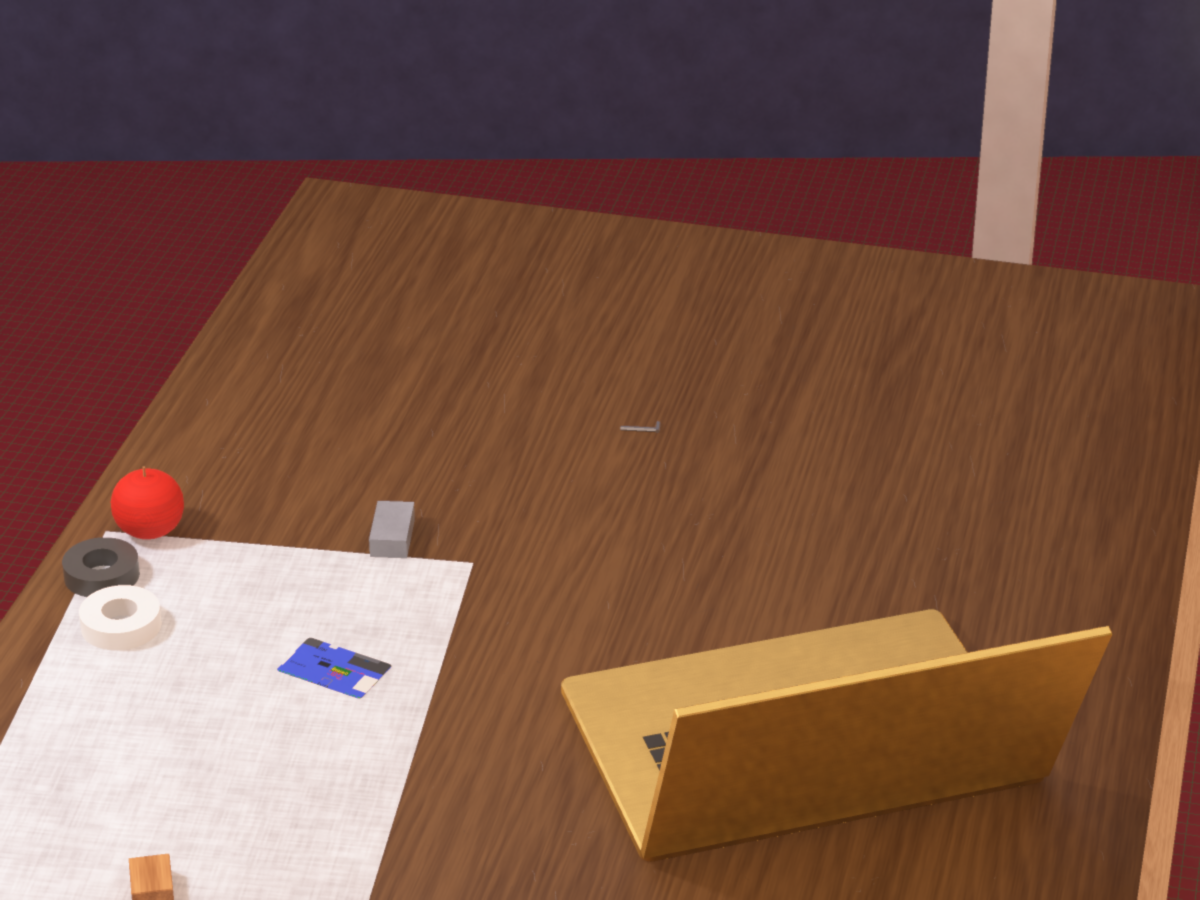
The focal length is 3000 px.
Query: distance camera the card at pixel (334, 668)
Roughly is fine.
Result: 261 cm.
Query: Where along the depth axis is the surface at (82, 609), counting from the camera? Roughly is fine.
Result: 265 cm.
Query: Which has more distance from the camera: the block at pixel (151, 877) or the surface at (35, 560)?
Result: The surface at (35, 560).
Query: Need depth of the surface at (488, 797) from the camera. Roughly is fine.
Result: 247 cm.
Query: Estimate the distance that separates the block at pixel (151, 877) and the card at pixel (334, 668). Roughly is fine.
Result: 32 cm.
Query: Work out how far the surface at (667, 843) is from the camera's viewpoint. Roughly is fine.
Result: 238 cm.
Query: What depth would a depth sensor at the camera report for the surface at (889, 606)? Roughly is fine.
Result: 269 cm.
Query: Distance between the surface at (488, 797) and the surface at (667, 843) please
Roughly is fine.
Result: 17 cm.
